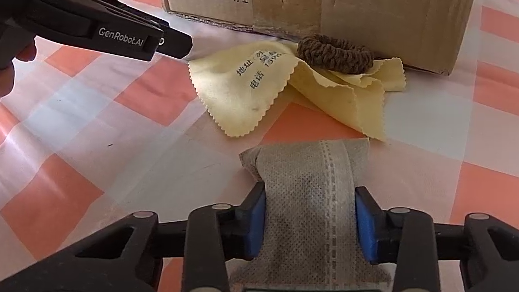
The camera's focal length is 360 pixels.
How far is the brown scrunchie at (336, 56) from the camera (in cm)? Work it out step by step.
True size ≈ 4.8 cm
Opposite edges: (298, 47), (373, 63)
Size in pixels = √((373 - 298)² + (63 - 47)²) = 77 px
Distance = focal length × true size / size in pixels = 360 × 4.8 / 77 = 22.4 cm
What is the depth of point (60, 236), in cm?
14.2
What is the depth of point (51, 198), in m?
0.158
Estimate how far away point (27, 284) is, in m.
0.047
